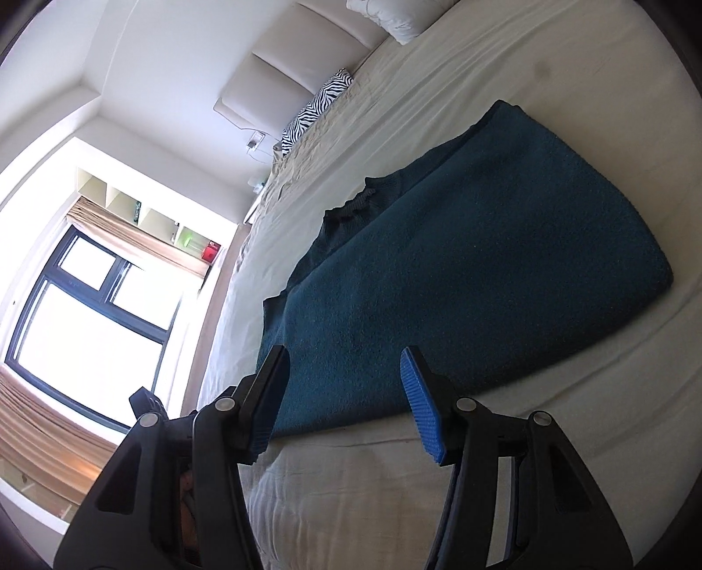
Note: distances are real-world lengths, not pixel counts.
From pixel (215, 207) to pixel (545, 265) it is 91.0 in.
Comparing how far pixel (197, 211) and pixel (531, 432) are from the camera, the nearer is pixel (531, 432).
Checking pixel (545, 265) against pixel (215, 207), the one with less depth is pixel (545, 265).
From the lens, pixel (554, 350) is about 4.4 in away.
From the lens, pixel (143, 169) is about 65.1 in away.
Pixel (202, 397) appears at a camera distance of 25.3 in.
